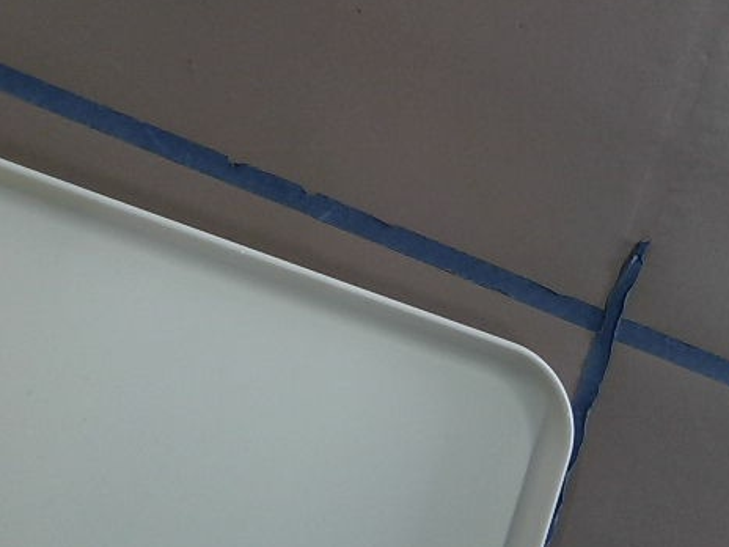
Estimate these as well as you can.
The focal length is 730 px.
Find the distance between the spot at pixel [76, 348] and the camera.
a. 578 mm b. 274 mm c. 1222 mm
Answer:
b
The spot at pixel [426, 541] — depth?
a. 175 mm b. 282 mm
Answer:
b
Let me know the depth of the spot at pixel [582, 533].
a. 189 mm b. 291 mm
Answer:
b
Depth of the spot at pixel [318, 244] from the viewer?
a. 166 mm b. 287 mm c. 95 mm d. 55 mm
Answer:
b
